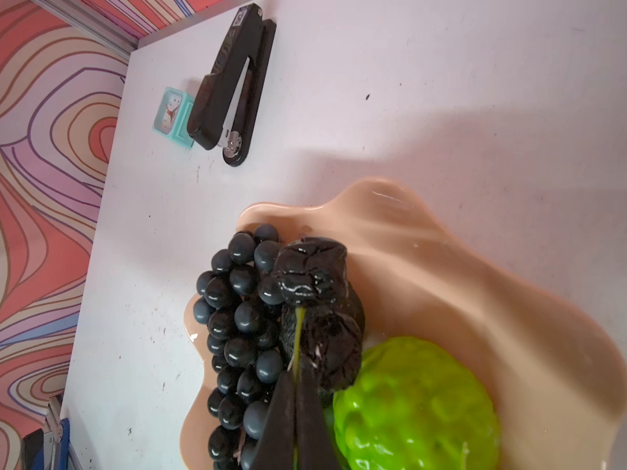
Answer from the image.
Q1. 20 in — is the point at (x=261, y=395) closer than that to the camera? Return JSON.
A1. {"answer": true}

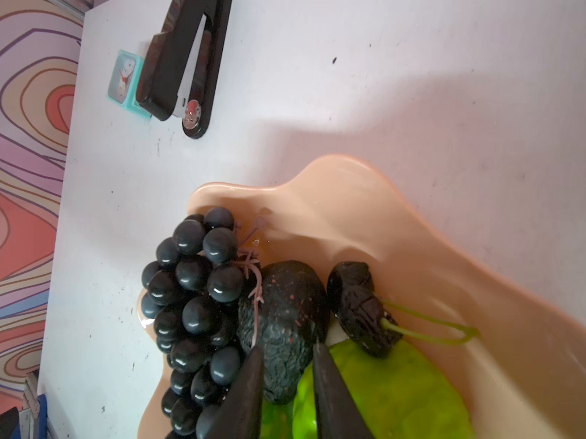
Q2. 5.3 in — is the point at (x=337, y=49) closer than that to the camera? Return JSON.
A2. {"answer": false}

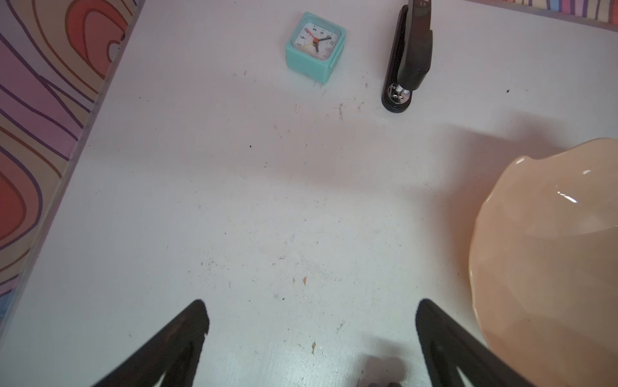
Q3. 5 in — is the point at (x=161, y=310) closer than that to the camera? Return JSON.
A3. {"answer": false}

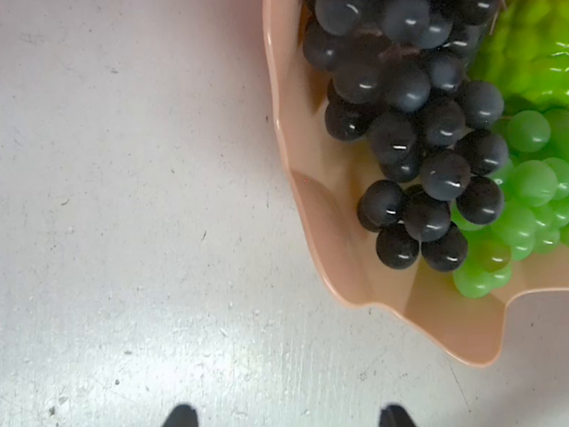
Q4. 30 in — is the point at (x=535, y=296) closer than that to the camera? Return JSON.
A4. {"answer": true}

